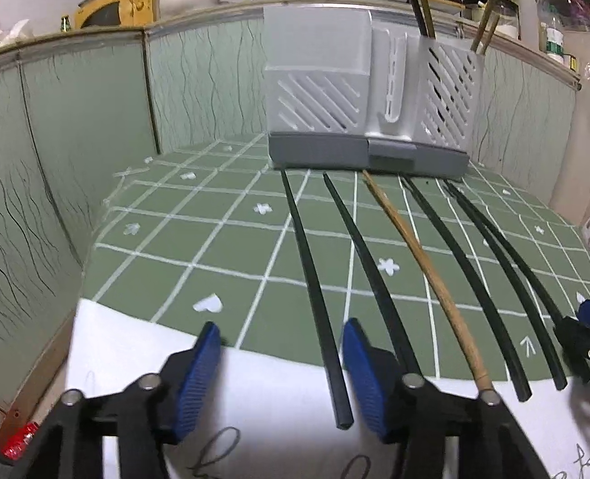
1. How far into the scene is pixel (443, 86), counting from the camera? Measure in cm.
Somewhere near 23.2 centimetres.
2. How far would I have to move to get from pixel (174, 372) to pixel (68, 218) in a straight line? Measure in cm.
68.5 centimetres or so.
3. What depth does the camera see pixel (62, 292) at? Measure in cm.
51.0 centimetres, roughly.
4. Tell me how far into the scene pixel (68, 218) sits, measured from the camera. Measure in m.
It's 0.518 metres away.
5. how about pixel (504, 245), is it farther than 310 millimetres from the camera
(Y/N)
N
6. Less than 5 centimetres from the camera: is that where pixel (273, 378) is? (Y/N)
N
